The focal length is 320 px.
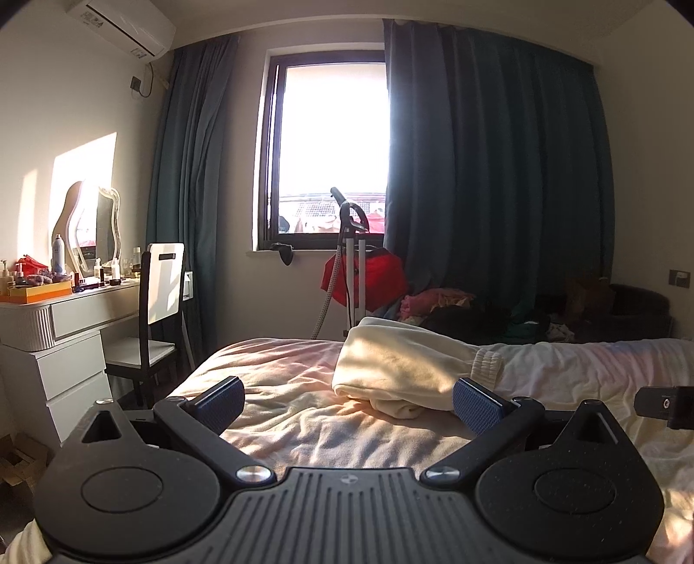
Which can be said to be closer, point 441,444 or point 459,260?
point 441,444

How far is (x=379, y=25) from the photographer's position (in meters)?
1.611

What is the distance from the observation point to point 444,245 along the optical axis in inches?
67.82

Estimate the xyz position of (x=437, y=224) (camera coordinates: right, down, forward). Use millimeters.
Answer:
(479, -428, 1714)

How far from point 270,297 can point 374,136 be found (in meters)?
1.210

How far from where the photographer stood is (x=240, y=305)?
1961 millimetres

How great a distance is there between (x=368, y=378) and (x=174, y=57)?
2.662 metres

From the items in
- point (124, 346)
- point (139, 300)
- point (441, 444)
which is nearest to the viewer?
point (441, 444)

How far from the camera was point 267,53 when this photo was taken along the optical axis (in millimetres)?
1724

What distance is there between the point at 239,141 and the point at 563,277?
7.401 ft

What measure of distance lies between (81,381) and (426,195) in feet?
6.134

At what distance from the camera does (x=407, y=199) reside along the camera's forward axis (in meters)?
1.723

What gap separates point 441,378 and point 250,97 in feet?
7.026

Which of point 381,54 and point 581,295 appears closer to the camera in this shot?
point 581,295

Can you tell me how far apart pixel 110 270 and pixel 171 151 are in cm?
89.9

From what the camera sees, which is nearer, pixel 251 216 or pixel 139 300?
pixel 139 300

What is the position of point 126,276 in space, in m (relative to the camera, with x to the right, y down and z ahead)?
(-1.230, -0.139, 1.447)

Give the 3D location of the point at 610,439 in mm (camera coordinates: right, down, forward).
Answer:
(70, 37, 60)

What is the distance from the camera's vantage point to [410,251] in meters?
1.730

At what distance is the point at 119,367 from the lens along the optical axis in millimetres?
1188

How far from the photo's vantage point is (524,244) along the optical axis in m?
1.705

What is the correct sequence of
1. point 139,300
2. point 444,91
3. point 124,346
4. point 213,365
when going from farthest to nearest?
point 444,91, point 124,346, point 139,300, point 213,365

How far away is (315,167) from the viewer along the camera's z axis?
1955 mm
